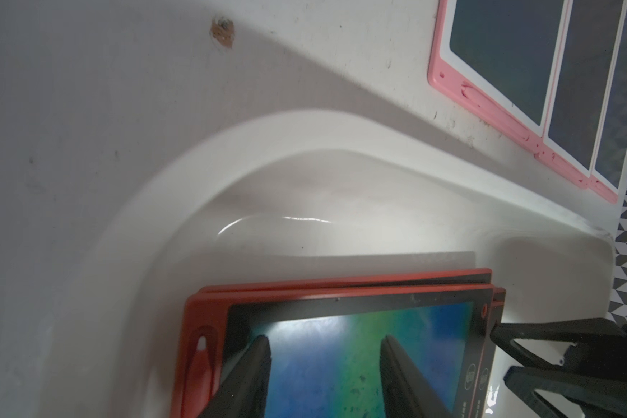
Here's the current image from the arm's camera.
Horizontally, the storage box at (284, 218) is offset from the gripper to the left.
In this camera frame, the fingers aim at the storage box at (284, 218) once they move up.
Along the tool axis, the storage box at (284, 218) sits beyond the tool tip by 0.05 m.
